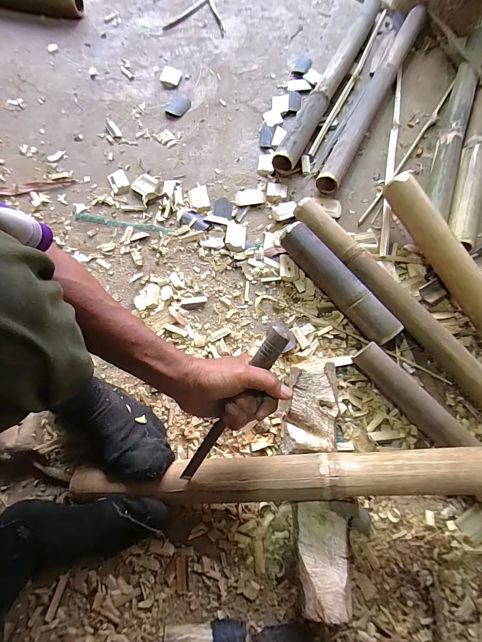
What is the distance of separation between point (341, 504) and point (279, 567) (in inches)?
5.30

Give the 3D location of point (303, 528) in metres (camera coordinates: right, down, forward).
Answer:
(0.087, 0.287, 0.422)

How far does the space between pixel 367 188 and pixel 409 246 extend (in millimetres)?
160

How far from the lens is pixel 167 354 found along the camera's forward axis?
340 mm

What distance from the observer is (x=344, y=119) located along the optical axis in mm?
700

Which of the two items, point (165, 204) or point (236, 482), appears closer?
point (236, 482)

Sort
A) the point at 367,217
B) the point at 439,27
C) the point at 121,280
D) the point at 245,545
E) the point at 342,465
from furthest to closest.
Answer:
1. the point at 439,27
2. the point at 367,217
3. the point at 121,280
4. the point at 245,545
5. the point at 342,465

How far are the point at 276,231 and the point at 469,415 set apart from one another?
0.474 metres

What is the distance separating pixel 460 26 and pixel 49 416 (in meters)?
1.306

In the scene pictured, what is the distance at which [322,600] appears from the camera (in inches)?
15.20

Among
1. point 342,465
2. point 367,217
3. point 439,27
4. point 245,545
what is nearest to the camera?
point 342,465

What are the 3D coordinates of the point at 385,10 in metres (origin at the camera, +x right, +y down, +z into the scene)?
(0.393, -0.845, 0.805)

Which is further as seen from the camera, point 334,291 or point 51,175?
point 51,175

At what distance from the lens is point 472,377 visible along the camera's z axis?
48.8 cm

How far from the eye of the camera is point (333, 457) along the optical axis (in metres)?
0.417

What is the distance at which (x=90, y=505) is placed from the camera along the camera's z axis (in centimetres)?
41.5

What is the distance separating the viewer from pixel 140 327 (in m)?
0.336

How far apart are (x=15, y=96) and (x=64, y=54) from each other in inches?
6.81

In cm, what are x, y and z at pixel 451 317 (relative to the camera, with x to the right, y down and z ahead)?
(38.8, -0.8, 55.8)

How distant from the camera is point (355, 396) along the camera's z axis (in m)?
0.521

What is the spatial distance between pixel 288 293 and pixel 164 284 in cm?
23.8

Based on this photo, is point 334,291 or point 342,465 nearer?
point 342,465

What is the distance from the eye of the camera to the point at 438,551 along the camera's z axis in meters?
0.460
